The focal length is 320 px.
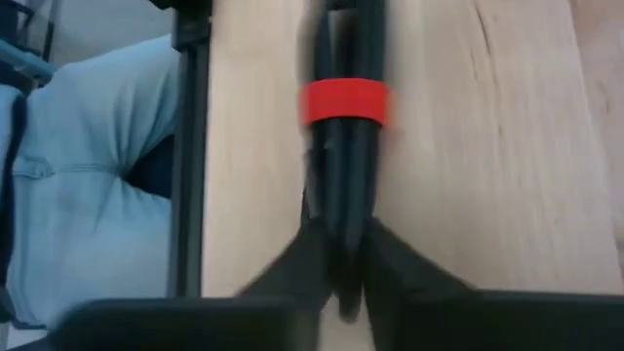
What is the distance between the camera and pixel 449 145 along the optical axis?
11.1 cm

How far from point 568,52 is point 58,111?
2.038 ft

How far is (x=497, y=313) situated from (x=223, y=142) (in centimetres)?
13.3

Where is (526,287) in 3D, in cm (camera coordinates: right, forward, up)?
(6.7, 9.6, -3.4)

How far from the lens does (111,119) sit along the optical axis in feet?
1.655

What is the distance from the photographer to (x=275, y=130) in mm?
139

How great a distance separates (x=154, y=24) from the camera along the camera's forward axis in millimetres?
1443

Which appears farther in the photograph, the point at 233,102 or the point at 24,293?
the point at 24,293

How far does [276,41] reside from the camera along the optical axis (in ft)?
0.482

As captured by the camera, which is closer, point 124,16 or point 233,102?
point 233,102

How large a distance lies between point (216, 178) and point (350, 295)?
0.283 feet

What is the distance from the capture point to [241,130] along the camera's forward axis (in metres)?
0.147

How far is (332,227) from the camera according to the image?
0.307 ft

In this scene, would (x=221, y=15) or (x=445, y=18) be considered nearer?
(x=445, y=18)

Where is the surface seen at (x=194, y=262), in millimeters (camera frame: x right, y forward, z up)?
(-53, 145, -39)

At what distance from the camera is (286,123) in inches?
5.43

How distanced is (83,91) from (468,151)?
1.950 feet
